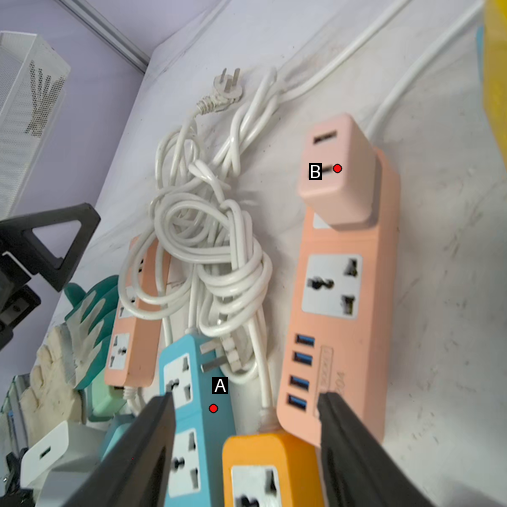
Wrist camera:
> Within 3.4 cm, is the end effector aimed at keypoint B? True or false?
false
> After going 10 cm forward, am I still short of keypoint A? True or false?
false
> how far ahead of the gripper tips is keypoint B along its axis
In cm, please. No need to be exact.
7
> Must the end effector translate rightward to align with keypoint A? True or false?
false
